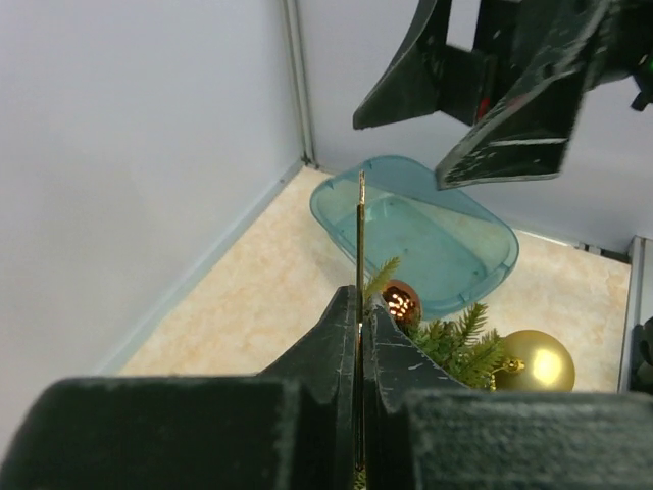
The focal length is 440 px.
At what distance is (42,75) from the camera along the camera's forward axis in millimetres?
522

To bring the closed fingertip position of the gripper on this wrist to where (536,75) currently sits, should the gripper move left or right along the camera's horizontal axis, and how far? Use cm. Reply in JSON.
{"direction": "right", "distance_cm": 10.0}

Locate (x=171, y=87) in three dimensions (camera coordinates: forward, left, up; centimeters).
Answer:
(68.2, 23.3, 23.8)

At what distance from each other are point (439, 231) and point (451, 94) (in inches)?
22.15

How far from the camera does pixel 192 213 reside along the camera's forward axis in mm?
811

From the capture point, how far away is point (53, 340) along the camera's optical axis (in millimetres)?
640

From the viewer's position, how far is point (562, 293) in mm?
741

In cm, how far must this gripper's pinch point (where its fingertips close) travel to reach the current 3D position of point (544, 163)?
17.6

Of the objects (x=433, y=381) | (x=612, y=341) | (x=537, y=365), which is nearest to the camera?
(x=433, y=381)

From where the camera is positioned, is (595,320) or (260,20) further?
(260,20)

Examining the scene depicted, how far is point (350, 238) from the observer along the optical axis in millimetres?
869

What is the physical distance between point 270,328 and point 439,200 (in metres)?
0.428

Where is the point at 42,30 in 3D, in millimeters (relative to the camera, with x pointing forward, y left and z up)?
(507, 314, 238)

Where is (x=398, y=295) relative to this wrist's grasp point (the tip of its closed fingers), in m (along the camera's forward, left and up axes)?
(0.173, -0.042, -0.018)

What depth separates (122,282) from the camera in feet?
2.353

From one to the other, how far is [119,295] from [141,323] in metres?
0.075

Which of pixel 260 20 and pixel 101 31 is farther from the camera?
pixel 260 20

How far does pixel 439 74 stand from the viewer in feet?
1.045

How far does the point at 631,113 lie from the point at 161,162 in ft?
2.483

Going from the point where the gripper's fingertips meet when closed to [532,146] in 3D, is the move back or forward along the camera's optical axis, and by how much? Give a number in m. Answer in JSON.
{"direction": "forward", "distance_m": 0.104}

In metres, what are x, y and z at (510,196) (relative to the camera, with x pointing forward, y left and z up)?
(0.888, -0.382, 0.100)

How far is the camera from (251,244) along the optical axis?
88.1cm

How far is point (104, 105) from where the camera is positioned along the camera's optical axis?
1.964 feet

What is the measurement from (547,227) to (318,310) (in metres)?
0.507

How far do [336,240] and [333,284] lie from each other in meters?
0.079

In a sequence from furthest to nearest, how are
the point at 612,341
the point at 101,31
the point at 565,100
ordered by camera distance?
1. the point at 612,341
2. the point at 101,31
3. the point at 565,100

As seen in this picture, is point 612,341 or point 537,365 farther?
point 612,341
